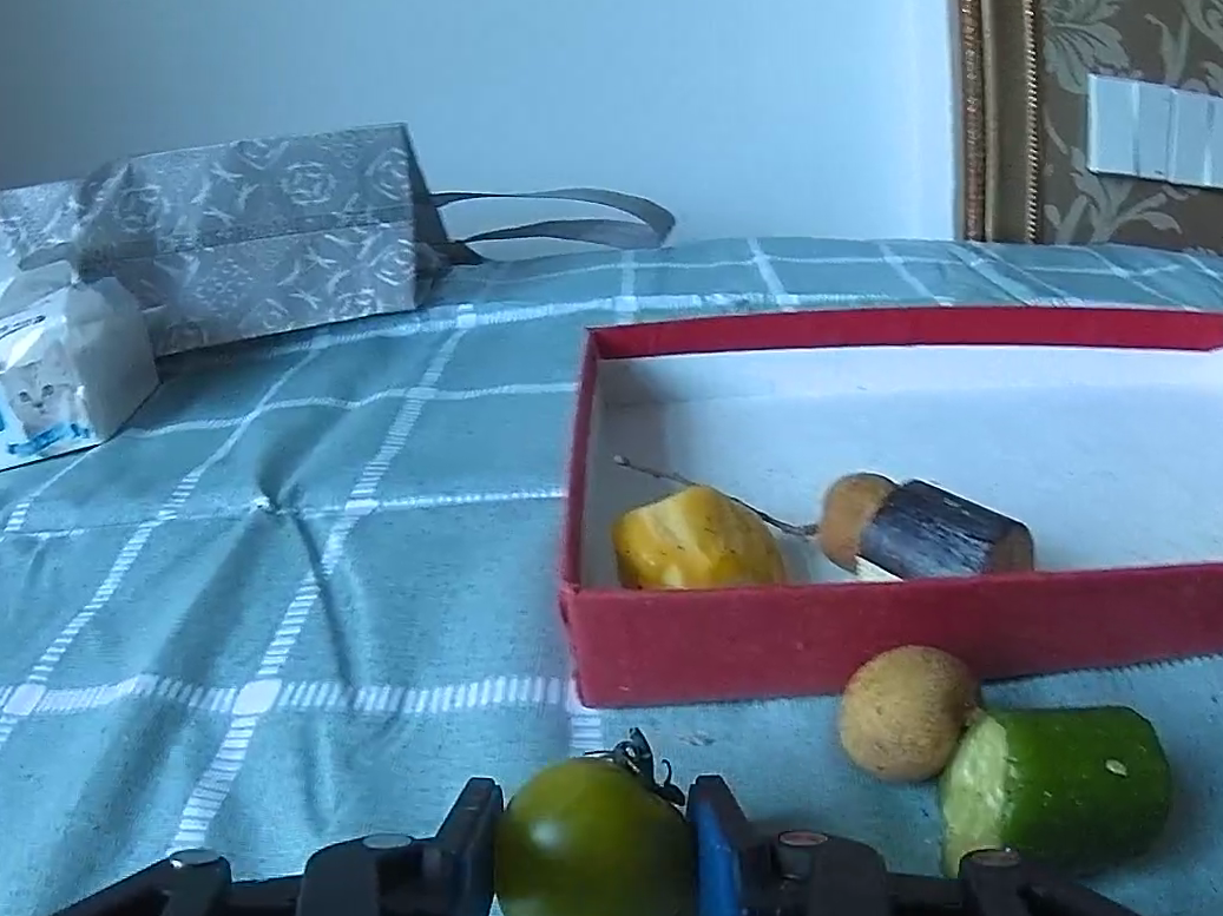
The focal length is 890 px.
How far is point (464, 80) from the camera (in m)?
0.677
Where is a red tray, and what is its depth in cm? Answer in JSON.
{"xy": [957, 618], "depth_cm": 18.7}
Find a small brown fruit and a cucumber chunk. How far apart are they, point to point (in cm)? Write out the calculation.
Small brown fruit: at (906, 714), depth ≈ 16.7 cm
Cucumber chunk: at (1057, 789), depth ≈ 13.9 cm
Offset across the image ≈ 2.3 cm
Depth offset = 16.7 - 13.9 = 2.8 cm
Distance = √(offset across the image² + depth offset²) = √(2.3² + 2.8²) = 3.6 cm
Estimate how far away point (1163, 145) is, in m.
0.596
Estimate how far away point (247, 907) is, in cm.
8.9
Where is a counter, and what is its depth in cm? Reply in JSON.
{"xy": [251, 653], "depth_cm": 24.2}
